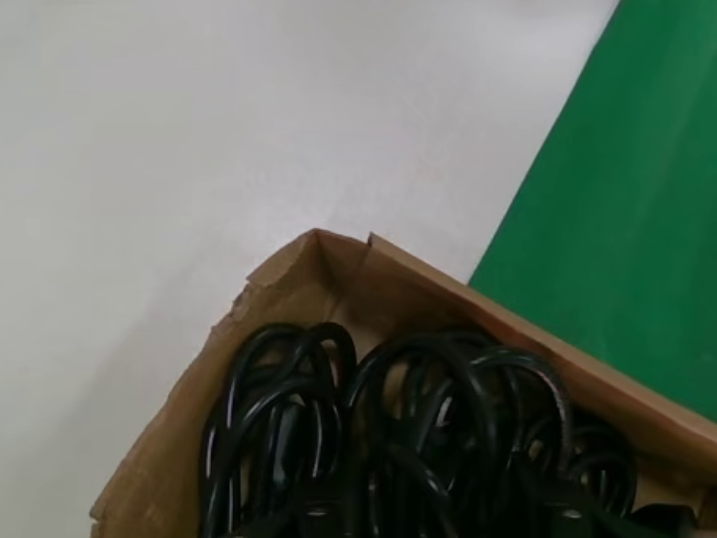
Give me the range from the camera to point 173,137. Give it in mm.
287 millimetres
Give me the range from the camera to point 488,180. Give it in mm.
303 millimetres
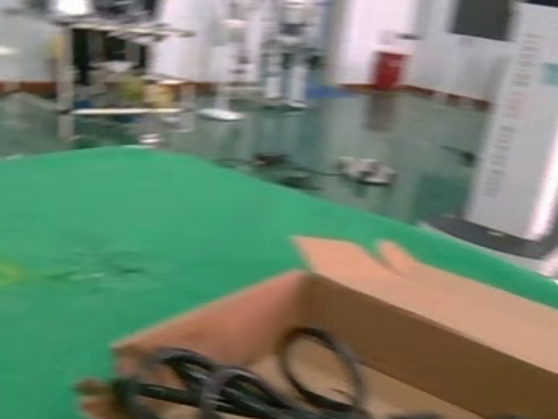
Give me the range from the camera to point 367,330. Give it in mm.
441 millimetres
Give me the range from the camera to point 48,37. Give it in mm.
5081 millimetres
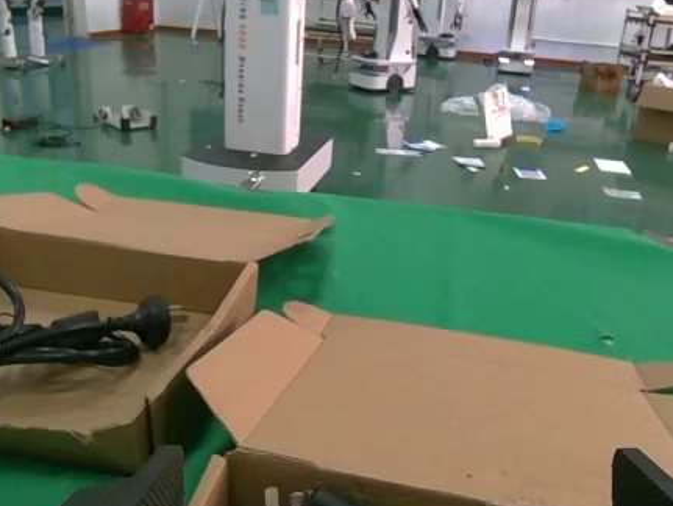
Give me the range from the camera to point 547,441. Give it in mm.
345 millimetres
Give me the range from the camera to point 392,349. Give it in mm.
448 millimetres
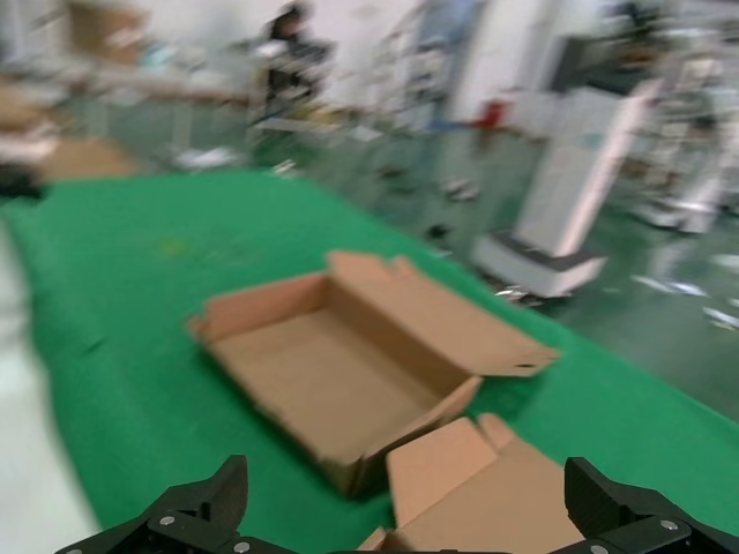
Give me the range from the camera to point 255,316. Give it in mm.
542 millimetres
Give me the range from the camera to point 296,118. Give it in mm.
4908 millimetres
